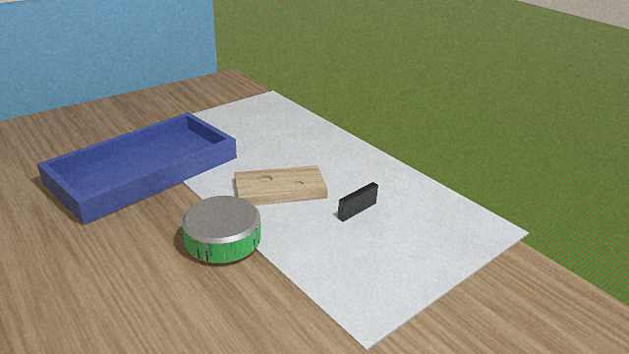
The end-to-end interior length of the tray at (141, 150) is 0.207 m.
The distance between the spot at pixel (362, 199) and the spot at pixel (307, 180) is 0.082 m.
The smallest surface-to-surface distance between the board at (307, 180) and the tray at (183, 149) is 0.045 m.
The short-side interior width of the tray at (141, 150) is 0.098 m.
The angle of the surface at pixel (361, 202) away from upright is 0 deg.
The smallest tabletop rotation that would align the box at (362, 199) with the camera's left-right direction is 43 deg.
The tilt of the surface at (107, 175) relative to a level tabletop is 0 deg.
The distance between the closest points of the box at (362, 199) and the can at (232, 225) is 0.096 m.
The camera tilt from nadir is 57 deg.
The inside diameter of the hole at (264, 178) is 0.019 m.
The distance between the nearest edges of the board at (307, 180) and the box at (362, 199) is 0.039 m.
